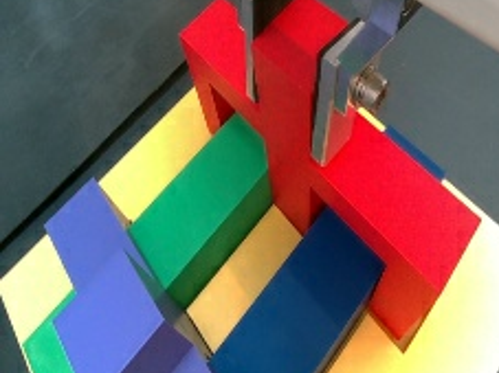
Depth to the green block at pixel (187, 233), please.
0.183 m
